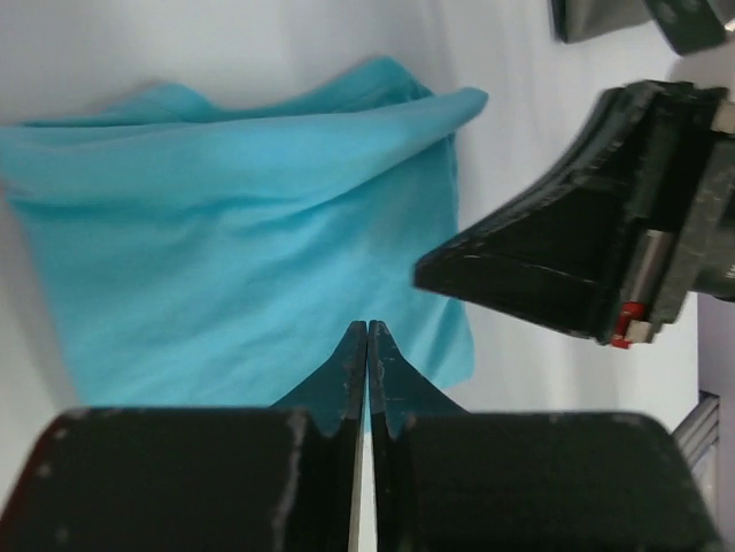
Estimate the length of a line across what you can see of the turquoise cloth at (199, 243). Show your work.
Physical size ≈ 22.7 cm
Opposite edges: (34, 260), (455, 217)
Apparent size = √((455 − 34)² + (260 − 217)²) = 423 px
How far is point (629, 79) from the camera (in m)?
0.420
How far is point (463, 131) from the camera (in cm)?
31.0
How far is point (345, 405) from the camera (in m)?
0.080
